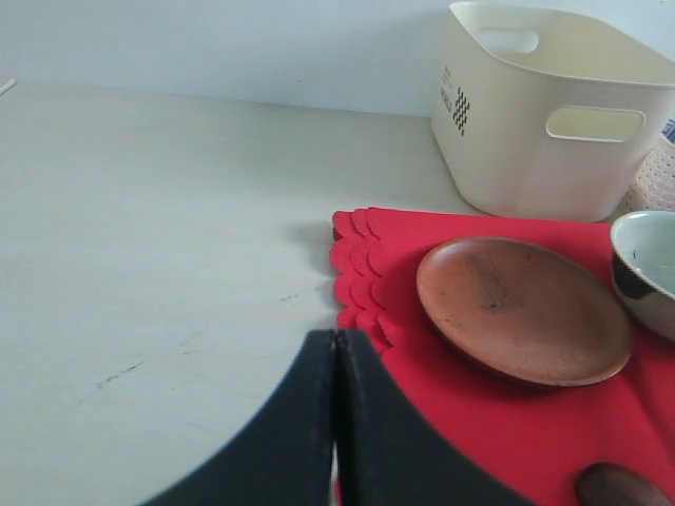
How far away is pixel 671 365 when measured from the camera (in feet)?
1.146

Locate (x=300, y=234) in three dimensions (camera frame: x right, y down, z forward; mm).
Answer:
(-30, 4, 434)

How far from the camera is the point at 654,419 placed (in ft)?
1.031

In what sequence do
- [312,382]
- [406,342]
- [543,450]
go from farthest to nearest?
1. [406,342]
2. [543,450]
3. [312,382]

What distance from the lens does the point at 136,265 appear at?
0.384 m

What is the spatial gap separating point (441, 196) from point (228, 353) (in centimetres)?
27.2

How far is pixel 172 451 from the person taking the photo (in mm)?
271

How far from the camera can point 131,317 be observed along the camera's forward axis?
0.342 meters

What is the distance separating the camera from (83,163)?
492 millimetres

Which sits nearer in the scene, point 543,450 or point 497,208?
point 543,450

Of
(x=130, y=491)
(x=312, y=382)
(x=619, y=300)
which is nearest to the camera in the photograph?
(x=312, y=382)

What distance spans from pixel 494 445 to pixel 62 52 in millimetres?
617

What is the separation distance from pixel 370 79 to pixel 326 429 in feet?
1.965

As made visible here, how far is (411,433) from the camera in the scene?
7.6 centimetres

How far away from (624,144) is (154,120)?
1.531 feet

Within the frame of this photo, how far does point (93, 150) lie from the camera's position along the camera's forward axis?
20.24 inches

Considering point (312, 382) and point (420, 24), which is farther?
point (420, 24)

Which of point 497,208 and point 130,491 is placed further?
point 497,208

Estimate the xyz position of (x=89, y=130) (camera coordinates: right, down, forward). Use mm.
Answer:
(-258, -104, 548)

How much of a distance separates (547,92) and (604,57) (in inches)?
8.70

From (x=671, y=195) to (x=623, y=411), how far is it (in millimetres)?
243

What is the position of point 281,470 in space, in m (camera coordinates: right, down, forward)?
(-0.007, 0.030, 0.065)

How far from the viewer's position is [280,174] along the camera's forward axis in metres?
0.513
